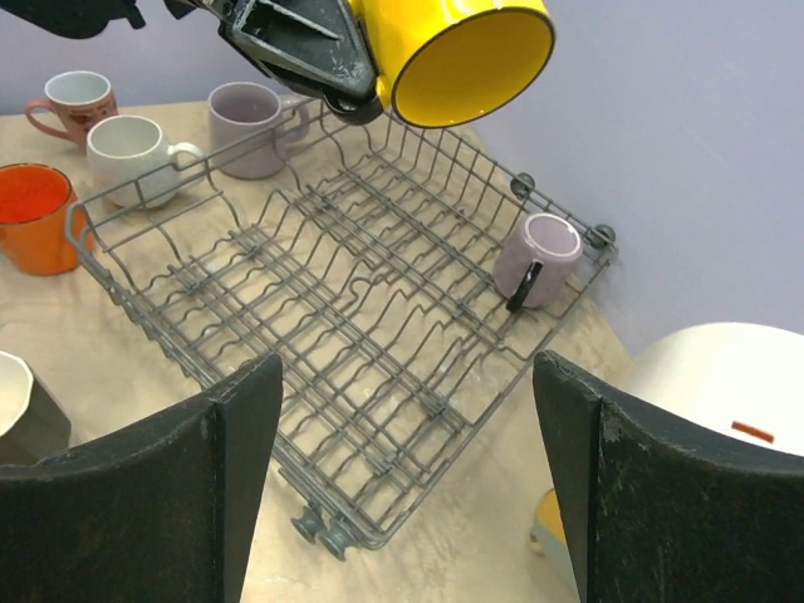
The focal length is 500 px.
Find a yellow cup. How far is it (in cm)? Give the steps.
Location: (454, 59)
Opposite edges: (376, 64), (545, 64)
Size in pixels = 545 - 376 = 169 px
Actual size: about 9.1 cm
Distance = focal length * actual size / size in pixels = 500 * 9.1 / 169 = 26.9 cm
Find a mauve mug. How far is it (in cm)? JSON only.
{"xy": [543, 250], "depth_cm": 55.6}
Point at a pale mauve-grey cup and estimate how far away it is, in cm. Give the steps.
Location: (244, 107)
Opposite edges: (210, 130), (308, 130)
Size in pixels = 308 - 210 = 98 px
Actual size: about 13.2 cm
Distance = focal length * actual size / size in pixels = 500 * 13.2 / 98 = 67.3 cm
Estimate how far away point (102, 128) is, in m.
0.560
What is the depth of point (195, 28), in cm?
69.0
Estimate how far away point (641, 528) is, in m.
0.080
